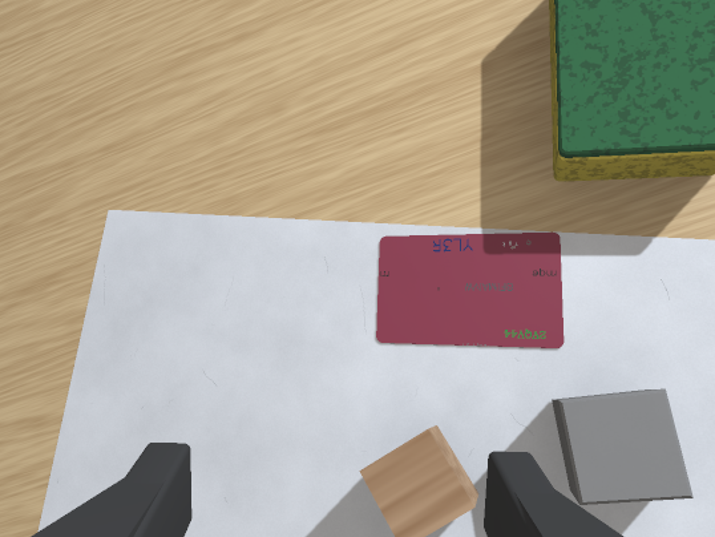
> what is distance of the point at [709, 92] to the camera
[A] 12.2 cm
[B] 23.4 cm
[B]
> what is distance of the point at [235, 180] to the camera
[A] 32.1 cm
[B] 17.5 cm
[A]
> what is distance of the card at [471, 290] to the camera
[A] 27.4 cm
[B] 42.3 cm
[A]
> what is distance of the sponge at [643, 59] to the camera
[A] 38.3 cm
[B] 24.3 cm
[B]
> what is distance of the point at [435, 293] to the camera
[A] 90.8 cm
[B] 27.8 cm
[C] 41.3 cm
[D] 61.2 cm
[B]
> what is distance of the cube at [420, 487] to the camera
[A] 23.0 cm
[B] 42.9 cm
[A]
